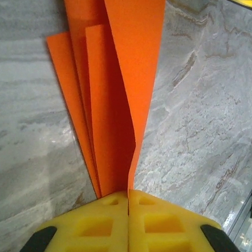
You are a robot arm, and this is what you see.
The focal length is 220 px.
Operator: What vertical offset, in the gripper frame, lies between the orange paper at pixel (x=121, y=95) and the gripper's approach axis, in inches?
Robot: up: 1.8
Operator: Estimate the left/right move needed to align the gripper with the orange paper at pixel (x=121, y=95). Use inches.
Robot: left: 0.1
